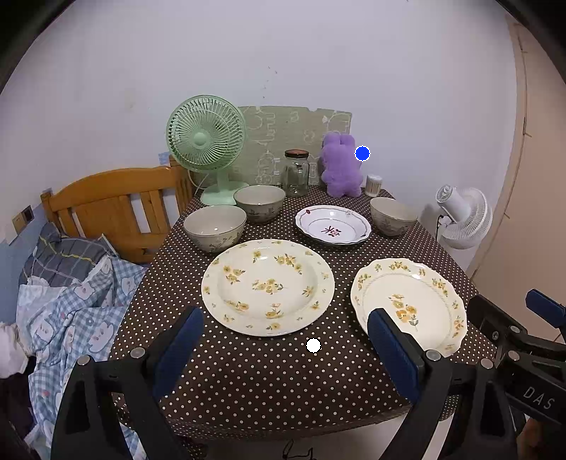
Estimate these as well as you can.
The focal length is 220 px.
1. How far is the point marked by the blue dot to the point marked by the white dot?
roughly 69.2 cm
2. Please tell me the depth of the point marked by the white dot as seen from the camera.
27.3 cm from the camera.
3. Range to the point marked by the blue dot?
71.1 cm, roughly.
